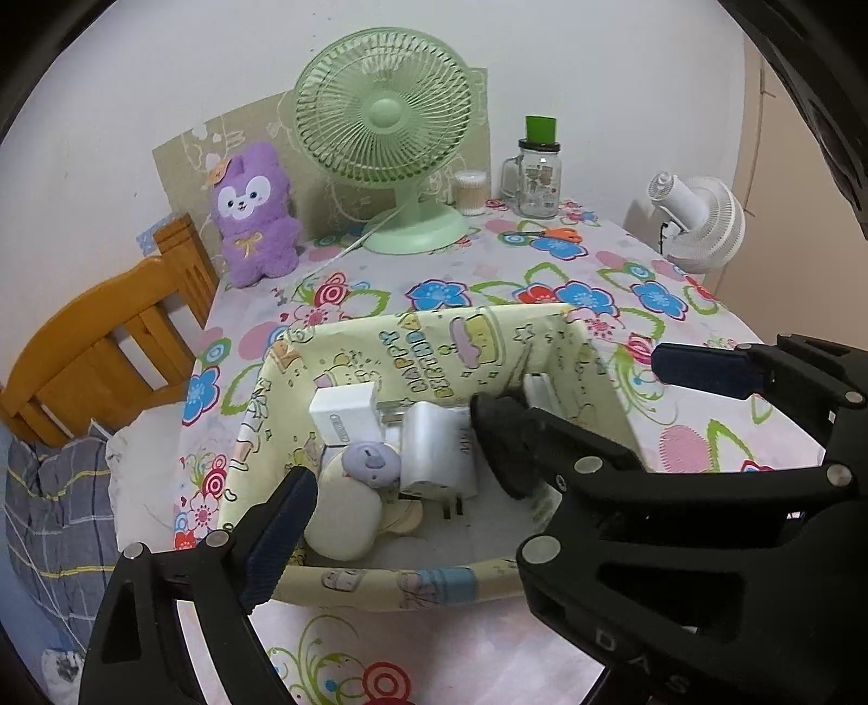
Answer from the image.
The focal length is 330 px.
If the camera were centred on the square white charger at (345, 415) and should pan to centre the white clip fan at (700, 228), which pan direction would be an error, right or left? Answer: Left.
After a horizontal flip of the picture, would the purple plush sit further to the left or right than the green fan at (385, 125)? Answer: Right.
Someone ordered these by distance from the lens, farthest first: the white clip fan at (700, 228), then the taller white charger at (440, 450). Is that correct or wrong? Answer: Correct.
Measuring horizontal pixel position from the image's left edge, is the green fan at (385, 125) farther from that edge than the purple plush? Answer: Yes.
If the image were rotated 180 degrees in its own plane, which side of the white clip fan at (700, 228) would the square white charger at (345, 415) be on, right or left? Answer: Right.
